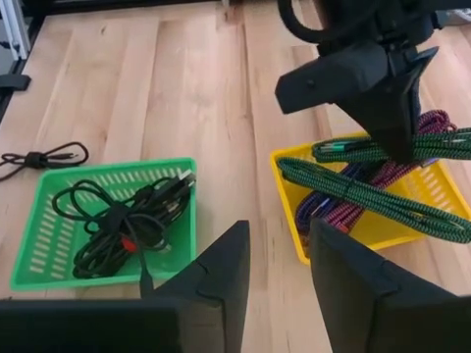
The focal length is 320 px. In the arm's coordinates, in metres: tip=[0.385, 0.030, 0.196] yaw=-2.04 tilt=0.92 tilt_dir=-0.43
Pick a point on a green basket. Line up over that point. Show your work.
Green basket: pixel (54, 235)
Where the gripper would land: (277, 321)
Error right in the picture: about -0.210 m
Error up in the picture: about 0.072 m
Picture right, in the arm's axes = (cos(yaw), sin(yaw)) = (cos(-2.04), sin(-2.04)) = (-0.452, -0.892)
Picture up, in the arm's axes = (-sin(yaw), cos(yaw)) = (0.892, -0.452)
Move = error right * picture right + error up * picture up = -0.210 * (-0.452, -0.892) + 0.072 * (0.892, -0.452) = (0.159, 0.155) m
Goal = tip + move = (0.385, 0.030) + (0.159, 0.155) = (0.544, 0.185) m
Distance to move = sqrt(0.159^2 + 0.155^2) = 0.222 m
Lined up before moving (within 0.02 m)? 0.222 >= 0.02, so no
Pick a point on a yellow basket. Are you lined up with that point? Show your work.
Yellow basket: pixel (427, 186)
Where the gripper would land: (277, 321)
Error right in the picture: about 0.153 m
Error up in the picture: about 0.117 m
Picture right, in the arm's axes = (cos(yaw), sin(yaw)) = (cos(-2.04), sin(-2.04)) = (-0.452, -0.892)
Picture up, in the arm's axes = (-sin(yaw), cos(yaw)) = (0.892, -0.452)
Move = error right * picture right + error up * picture up = 0.153 * (-0.452, -0.892) + 0.117 * (0.892, -0.452) = (0.035, -0.189) m
Goal = tip + move = (0.385, 0.030) + (0.035, -0.189) = (0.420, -0.159) m
Distance to move = sqrt(0.035^2 + (-0.189)^2) = 0.192 m
Lined up (within 0.02 m)? 0.192 >= 0.02, so no
